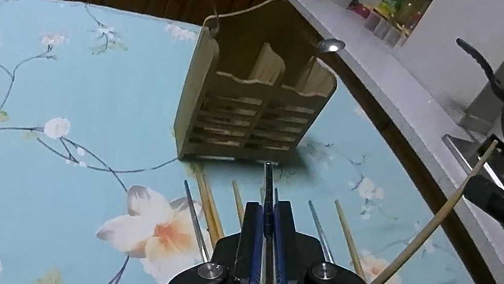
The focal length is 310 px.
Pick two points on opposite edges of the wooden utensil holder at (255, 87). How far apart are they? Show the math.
Actual size ≈ 17.9 cm
Edge pixels: (253, 159), (258, 5)
Apparent size = √((258 - 253)² + (159 - 5)²) = 154 px
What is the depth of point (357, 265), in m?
0.328
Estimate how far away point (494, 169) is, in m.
0.617
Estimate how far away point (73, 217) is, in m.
0.231
